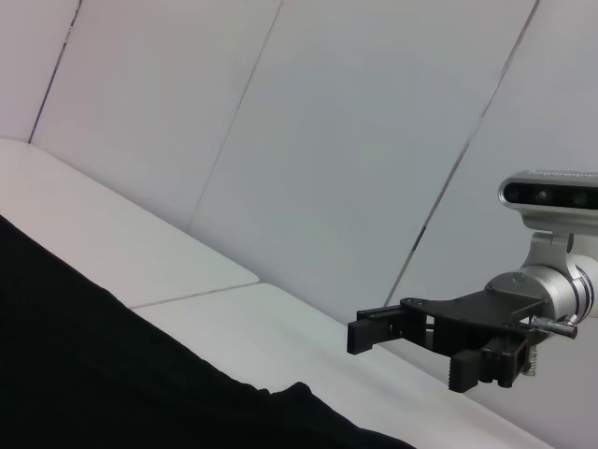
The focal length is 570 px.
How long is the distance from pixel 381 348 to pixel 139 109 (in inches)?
24.53

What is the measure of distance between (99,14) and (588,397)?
1.059 metres

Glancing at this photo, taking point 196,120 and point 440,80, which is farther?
point 196,120

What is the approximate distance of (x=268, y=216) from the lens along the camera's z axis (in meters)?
1.001

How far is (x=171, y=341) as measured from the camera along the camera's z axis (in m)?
0.591

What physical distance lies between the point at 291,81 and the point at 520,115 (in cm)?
37.2

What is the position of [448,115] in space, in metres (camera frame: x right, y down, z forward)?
(0.241, -0.174, 0.883)

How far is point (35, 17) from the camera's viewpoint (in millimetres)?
1046

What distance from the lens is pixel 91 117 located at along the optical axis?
3.659ft

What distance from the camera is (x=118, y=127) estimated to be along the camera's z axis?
1.099m

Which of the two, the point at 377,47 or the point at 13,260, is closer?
the point at 13,260

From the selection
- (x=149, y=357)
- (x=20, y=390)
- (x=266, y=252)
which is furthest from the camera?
(x=266, y=252)

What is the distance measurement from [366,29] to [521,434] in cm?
66.0

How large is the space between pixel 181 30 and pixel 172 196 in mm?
304

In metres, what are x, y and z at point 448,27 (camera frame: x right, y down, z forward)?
(0.240, -0.309, 0.884)

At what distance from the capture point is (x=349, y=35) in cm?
94.1

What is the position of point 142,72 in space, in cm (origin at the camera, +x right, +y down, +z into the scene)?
(-28.2, -29.3, 107.6)

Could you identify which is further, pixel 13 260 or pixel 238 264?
pixel 238 264

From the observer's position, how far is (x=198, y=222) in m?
1.051

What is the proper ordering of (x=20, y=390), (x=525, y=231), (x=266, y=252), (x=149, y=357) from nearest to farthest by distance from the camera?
(x=20, y=390), (x=149, y=357), (x=525, y=231), (x=266, y=252)

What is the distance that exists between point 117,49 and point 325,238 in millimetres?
544

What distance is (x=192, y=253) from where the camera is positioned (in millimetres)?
941

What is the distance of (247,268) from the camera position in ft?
3.337
